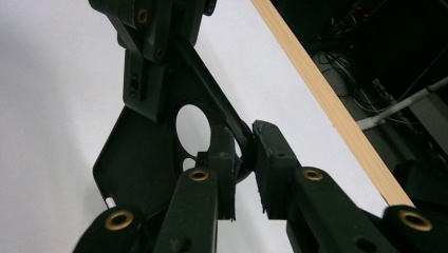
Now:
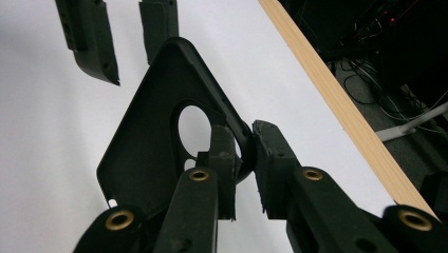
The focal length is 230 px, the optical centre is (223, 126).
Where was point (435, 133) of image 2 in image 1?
[401, 123]
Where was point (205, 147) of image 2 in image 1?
[204, 146]
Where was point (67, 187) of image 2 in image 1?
[60, 199]
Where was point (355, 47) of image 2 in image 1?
[331, 41]
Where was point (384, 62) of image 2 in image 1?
[357, 56]
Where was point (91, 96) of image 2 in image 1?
[79, 97]
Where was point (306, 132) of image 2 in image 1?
[300, 130]
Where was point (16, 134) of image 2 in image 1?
out of view
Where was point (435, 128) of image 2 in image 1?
[401, 118]
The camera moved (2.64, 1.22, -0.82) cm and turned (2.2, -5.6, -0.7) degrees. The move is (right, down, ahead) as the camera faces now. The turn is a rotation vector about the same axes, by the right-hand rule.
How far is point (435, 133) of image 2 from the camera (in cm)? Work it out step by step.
Same point in image 1: (401, 123)
Lens distortion: small
Corrected for the turn = (401, 123) rotated by (-2.2, 5.6, 0.7) degrees = (440, 134)
Parallax in x = 440 - 435 = 5 px, too small to triangulate
Estimated depth ≈ 159.2 cm
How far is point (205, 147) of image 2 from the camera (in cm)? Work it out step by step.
Same point in image 1: (204, 146)
Lens distortion: small
Corrected for the turn = (204, 146) rotated by (-2.2, 5.6, 0.7) degrees = (226, 155)
Parallax in x = 226 - 205 = 21 px
Pixels from centre = 226 - 223 = 3 px
Depth = (focal length × move right - pixels from centre × move ahead) / parallax = (230 × 2.64 - 3 × (-0.82)) / 21 = (607.2 - (-2.46)) / 21 = 609.66 / 21 = 29.0 cm
